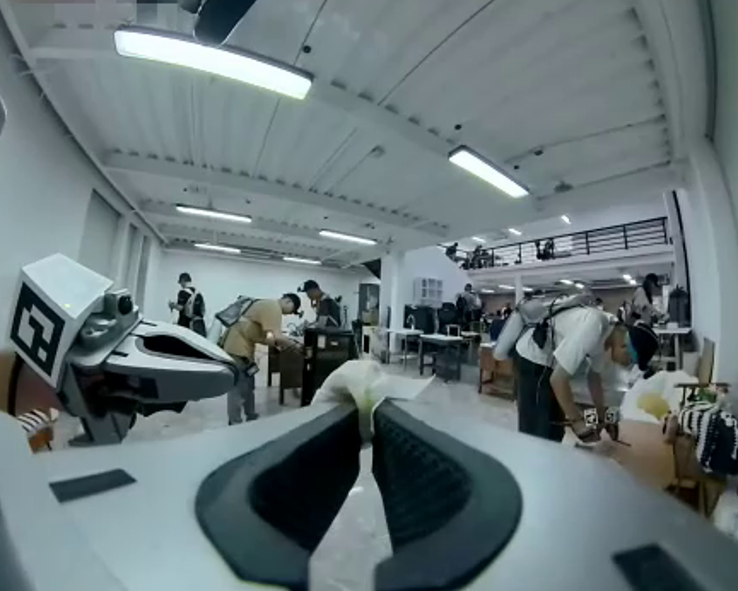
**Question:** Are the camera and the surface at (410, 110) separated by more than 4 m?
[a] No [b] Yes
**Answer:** a

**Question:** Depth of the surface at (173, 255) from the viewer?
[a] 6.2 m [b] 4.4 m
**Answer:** b

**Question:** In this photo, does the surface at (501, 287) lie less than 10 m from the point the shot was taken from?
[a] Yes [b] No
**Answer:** a

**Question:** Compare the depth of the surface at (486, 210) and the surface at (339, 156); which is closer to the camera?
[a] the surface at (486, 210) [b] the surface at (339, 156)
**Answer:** b

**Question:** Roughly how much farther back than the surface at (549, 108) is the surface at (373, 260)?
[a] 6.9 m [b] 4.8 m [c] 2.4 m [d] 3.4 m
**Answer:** d

